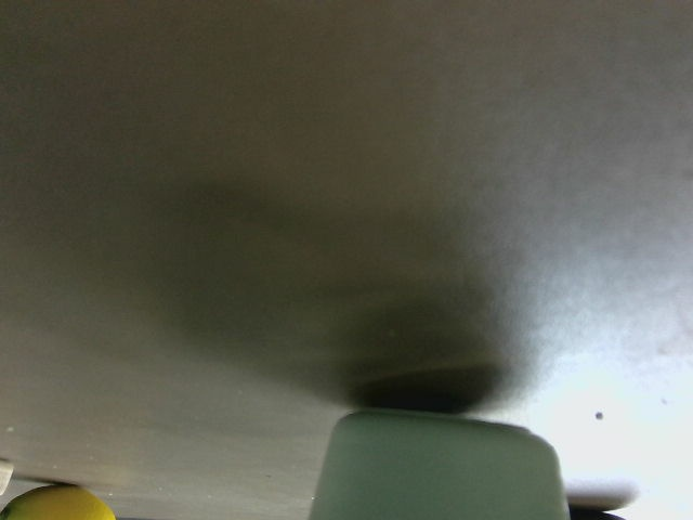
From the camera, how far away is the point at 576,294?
3.02 inches

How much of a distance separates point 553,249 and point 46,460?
0.974ft

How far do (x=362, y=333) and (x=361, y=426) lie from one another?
0.030m

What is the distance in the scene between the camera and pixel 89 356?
0.114 m

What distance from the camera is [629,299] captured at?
78 mm

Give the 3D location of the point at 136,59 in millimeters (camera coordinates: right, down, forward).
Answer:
(-18, -17, 44)

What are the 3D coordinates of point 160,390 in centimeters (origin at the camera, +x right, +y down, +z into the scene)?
(-5.1, 3.6, 13.6)

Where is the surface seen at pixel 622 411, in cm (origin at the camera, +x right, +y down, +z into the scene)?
(7.2, 4.0, 13.1)

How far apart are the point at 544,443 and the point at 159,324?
0.272ft

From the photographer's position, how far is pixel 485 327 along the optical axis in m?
0.089

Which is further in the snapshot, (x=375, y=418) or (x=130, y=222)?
(x=375, y=418)

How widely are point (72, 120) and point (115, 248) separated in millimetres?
25

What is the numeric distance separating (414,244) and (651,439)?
13.8cm

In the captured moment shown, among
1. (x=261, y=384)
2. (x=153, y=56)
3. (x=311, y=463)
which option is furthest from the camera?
(x=311, y=463)

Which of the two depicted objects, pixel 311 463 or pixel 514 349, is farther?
pixel 311 463

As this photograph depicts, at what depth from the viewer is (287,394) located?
5.24 inches

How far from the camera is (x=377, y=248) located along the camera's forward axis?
6.9 centimetres

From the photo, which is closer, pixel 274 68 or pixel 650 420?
pixel 274 68

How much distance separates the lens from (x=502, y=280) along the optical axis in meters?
0.074

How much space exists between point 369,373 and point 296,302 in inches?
1.50

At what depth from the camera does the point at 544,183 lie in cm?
5.5

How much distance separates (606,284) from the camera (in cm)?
7.4

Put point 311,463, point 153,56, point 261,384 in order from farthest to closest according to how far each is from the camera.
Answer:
point 311,463 → point 261,384 → point 153,56
